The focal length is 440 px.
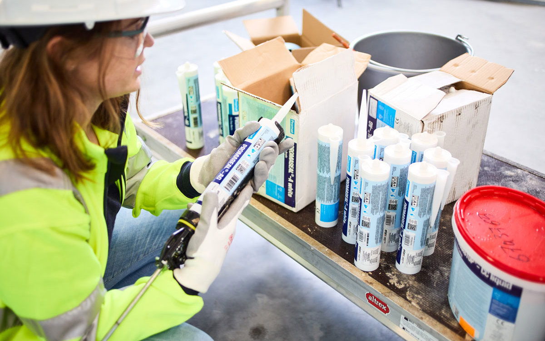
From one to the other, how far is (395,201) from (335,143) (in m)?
0.20

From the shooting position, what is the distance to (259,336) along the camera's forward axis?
5.05 feet

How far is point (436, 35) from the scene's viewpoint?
1701mm

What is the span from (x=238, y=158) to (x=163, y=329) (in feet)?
1.43

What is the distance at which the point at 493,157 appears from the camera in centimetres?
155

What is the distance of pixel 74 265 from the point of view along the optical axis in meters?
0.83

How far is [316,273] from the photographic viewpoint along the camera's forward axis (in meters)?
1.23

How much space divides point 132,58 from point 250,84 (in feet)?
1.42

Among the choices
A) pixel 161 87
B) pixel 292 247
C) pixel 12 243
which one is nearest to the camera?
pixel 12 243

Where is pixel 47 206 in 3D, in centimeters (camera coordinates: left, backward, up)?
(41, -79, -7)

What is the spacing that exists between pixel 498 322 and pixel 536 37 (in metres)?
3.93

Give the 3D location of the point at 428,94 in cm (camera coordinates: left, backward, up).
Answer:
(-43, -119, 21)

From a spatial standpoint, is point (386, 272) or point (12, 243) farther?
point (386, 272)

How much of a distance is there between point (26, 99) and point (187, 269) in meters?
0.47

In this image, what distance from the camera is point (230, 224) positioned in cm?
103

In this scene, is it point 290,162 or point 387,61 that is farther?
point 387,61

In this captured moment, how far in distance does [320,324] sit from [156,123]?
3.19 feet

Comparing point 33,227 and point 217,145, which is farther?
point 217,145

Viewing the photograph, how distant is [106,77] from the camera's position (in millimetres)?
855

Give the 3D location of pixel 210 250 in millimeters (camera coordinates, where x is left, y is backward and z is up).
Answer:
(140, -991, -182)

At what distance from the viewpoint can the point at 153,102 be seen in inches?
124

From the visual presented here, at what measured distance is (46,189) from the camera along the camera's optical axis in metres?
0.80

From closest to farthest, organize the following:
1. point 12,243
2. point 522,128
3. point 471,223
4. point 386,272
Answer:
1. point 12,243
2. point 471,223
3. point 386,272
4. point 522,128
